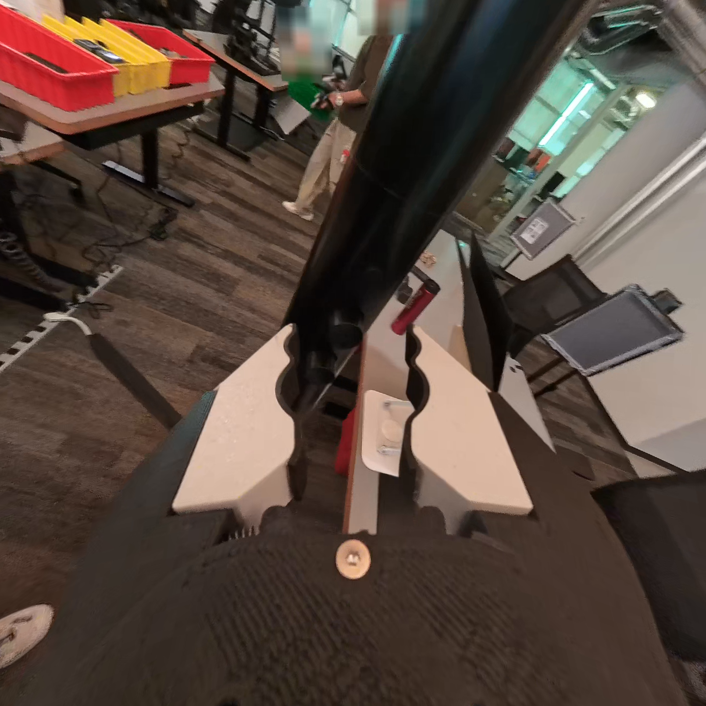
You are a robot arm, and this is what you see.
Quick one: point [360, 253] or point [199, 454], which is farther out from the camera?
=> Point [360, 253].
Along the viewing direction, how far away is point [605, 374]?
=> About 3267 millimetres.
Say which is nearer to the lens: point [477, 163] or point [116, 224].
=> Point [477, 163].
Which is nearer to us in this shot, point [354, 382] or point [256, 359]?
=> Point [256, 359].
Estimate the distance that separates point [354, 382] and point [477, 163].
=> About 1694 millimetres.
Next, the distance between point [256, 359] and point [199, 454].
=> About 40 millimetres.
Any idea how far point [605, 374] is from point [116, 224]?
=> About 4560 millimetres.
